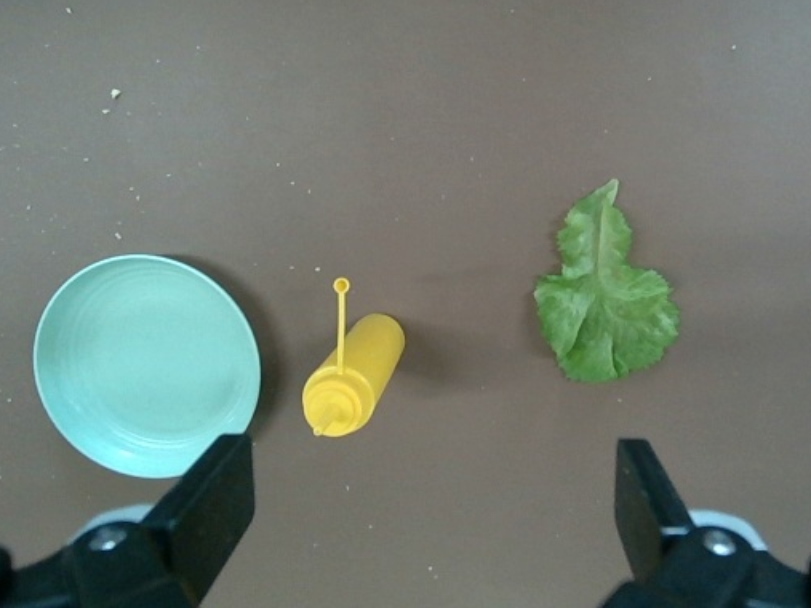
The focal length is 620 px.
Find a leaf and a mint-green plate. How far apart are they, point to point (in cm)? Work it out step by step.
Leaf: at (610, 316), depth ≈ 52.4 cm
Mint-green plate: at (144, 356), depth ≈ 54.4 cm
Difference in the image plane ≈ 40.9 cm
Depth difference = 54.4 - 52.4 = 2.0 cm
Total distance = √(difference in the image plane² + depth difference²) = √(40.9² + 2.0²) = 40.9 cm
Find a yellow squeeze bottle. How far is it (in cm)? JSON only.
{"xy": [343, 391], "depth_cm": 39.0}
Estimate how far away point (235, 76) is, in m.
0.520
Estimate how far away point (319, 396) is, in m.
0.389
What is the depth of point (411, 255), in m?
0.534
